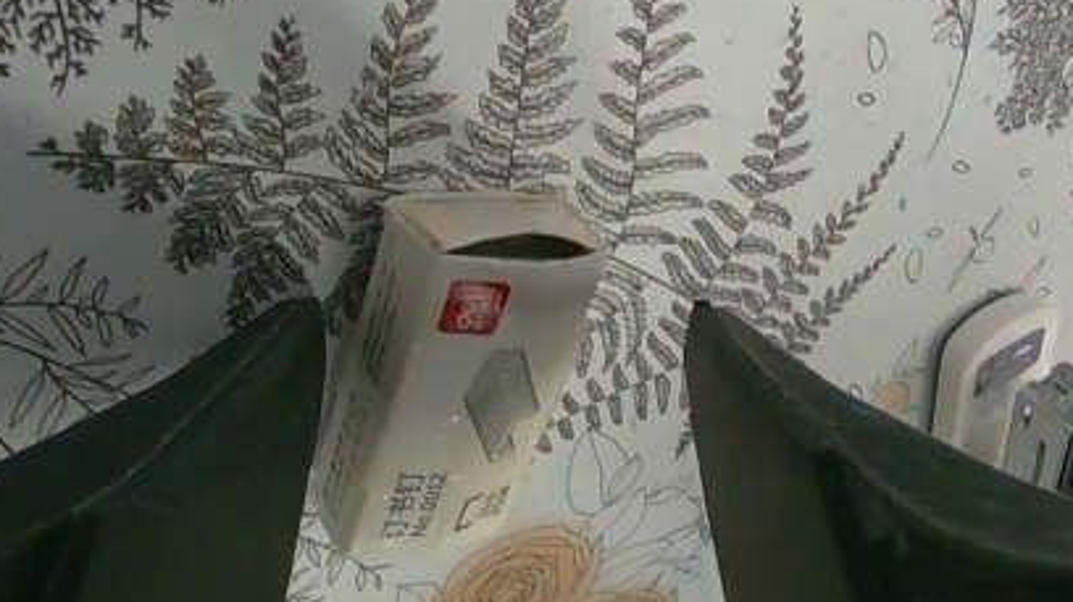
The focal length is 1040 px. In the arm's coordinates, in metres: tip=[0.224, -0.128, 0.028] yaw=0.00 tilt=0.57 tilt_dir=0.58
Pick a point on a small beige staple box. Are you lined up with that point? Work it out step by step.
Small beige staple box: pixel (458, 350)
Going straight down, the gripper lands at: (501, 325)
Gap right in the picture ≈ -0.009 m
Gap up in the picture ≈ 0.001 m
Picture right, in the arm's axes = (cos(yaw), sin(yaw)) = (cos(0.00), sin(0.00)) = (1.000, 0.000)
Picture up, in the arm's axes = (-sin(yaw), cos(yaw)) = (0.000, 1.000)
Move = gap right × picture right + gap up × picture up = -0.009 × (1.000, 0.000) + 0.001 × (0.000, 1.000) = (-0.009, 0.001) m
New position = tip + move = (0.224, -0.128) + (-0.009, 0.001) = (0.215, -0.127) m
Length of the move = √((-0.009)² + 0.001²) = 0.009 m
Lined up (within 0.02 m)? 0.009 < 0.02, so yes
